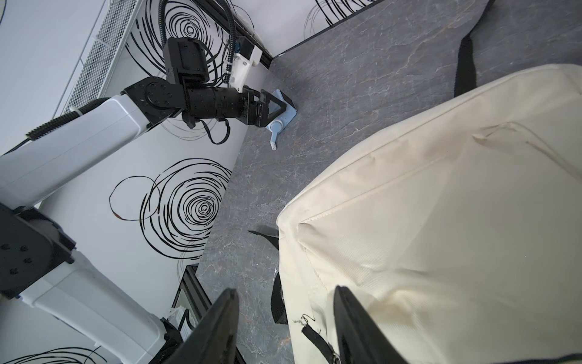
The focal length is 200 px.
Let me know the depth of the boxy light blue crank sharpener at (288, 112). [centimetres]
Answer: 49.0 centimetres
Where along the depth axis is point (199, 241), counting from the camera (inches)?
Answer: 27.2 inches
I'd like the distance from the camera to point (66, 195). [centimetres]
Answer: 48.3 centimetres
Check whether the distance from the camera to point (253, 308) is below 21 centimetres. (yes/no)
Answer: no
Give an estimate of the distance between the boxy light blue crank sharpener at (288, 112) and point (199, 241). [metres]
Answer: 0.499 metres
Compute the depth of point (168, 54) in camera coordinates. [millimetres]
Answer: 347 millimetres
